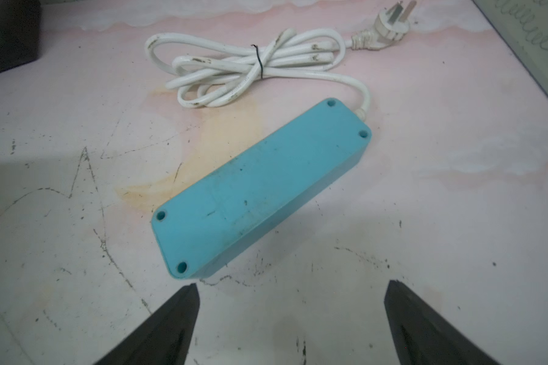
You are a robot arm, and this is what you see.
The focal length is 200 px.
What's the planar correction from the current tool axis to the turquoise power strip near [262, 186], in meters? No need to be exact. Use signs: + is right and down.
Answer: -0.02, -0.02
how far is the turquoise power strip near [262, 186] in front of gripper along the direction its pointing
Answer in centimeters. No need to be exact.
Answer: 6
